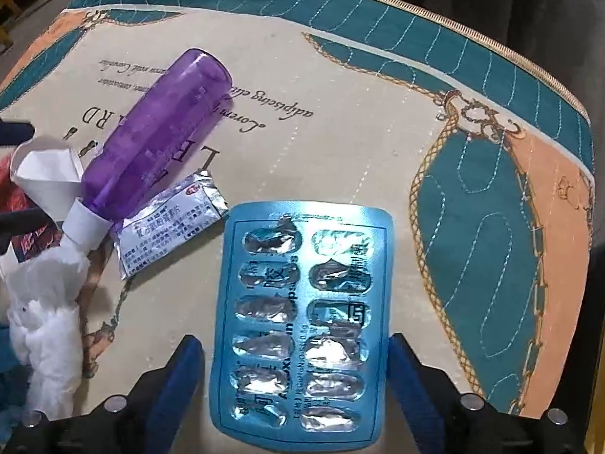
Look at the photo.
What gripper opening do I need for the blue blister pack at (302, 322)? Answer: 7 cm, roughly.
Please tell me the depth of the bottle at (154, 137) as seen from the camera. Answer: 12 cm from the camera.
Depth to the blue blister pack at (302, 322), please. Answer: Approximately 11 cm.
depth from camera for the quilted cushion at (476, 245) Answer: 12 cm, roughly.
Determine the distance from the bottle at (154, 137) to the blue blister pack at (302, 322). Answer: The distance is about 10 cm.
